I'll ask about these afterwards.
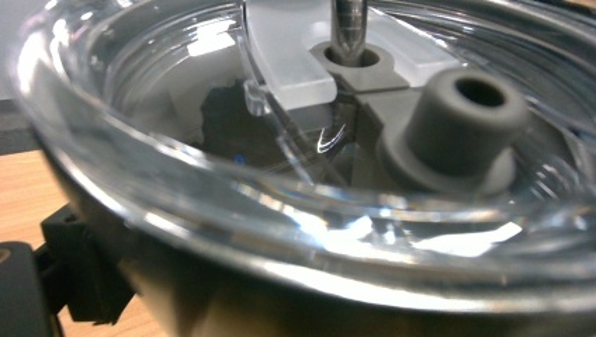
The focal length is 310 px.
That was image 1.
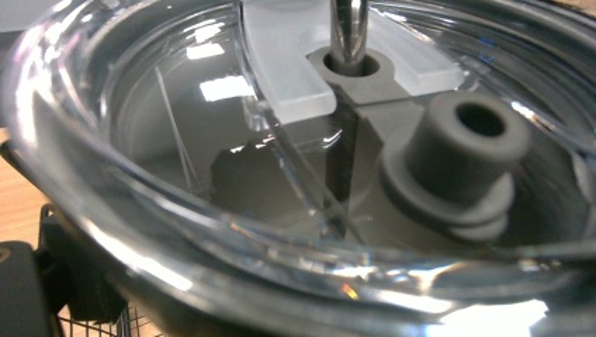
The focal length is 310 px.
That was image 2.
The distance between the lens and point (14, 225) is 8.2 inches.
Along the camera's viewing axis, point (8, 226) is 8.2 inches out.
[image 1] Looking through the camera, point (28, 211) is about 12.5 inches away.
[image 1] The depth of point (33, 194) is 13.1 inches.
